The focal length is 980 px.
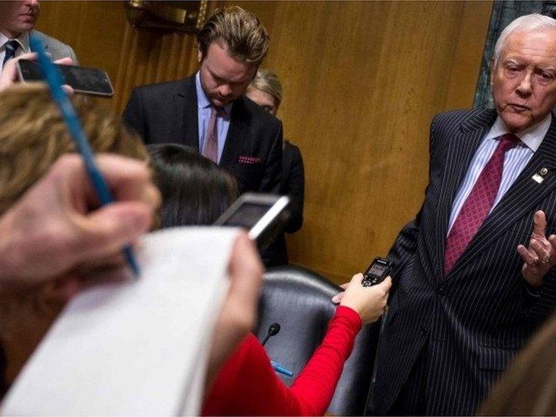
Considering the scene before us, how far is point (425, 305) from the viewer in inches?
90.3

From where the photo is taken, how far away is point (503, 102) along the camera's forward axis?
2.33 metres

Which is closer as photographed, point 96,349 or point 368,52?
point 96,349

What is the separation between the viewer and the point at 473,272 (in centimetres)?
223

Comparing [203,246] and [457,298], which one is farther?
[457,298]

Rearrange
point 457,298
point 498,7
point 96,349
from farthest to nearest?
point 498,7, point 457,298, point 96,349

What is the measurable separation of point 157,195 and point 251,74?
224 cm

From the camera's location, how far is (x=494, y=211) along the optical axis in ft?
7.39

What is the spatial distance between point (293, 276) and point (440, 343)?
433 millimetres

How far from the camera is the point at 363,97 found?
12.4 ft

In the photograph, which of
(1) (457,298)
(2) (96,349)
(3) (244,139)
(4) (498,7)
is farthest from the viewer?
(4) (498,7)

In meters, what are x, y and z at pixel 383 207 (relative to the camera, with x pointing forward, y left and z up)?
(3.73, -0.40, 0.00)

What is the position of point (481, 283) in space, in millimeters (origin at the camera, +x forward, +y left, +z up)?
(2225, -464, -171)

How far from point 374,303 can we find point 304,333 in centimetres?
28

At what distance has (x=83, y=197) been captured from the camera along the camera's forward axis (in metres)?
0.52

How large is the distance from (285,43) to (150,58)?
1.87 ft

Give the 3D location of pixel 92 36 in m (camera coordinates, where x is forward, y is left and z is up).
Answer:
(4.00, 0.76, 0.70)

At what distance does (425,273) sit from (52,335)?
185 cm

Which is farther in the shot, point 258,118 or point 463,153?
point 258,118

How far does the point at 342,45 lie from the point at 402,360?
1.79 metres

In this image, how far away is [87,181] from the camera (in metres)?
0.51

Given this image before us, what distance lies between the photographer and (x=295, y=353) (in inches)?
79.7

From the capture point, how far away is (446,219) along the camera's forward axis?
2307 mm
